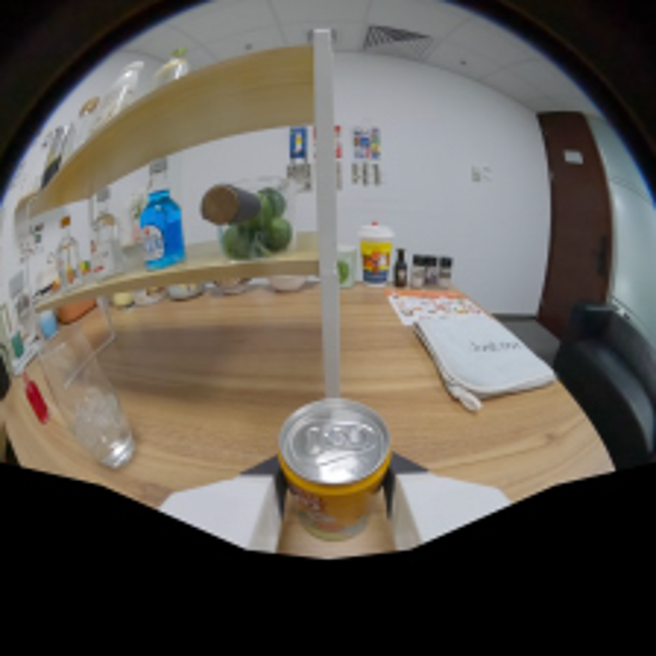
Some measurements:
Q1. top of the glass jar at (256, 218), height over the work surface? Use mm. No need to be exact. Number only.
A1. 209

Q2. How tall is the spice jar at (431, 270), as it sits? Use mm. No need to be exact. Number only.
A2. 73

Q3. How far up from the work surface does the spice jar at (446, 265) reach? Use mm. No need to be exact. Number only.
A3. 63

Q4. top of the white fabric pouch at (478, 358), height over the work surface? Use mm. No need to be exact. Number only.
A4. 20

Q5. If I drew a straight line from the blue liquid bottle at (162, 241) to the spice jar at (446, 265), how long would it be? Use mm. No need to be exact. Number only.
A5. 609

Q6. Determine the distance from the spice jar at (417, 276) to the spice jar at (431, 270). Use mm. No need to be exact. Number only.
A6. 42

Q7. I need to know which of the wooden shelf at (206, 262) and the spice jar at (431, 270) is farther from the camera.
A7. spice jar

